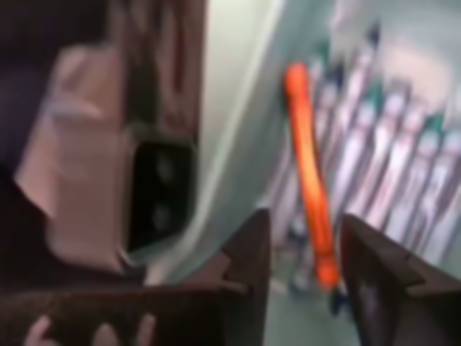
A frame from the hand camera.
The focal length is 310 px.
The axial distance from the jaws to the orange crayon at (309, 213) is 1.1 cm.
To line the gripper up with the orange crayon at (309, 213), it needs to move 0.3 cm to the right.
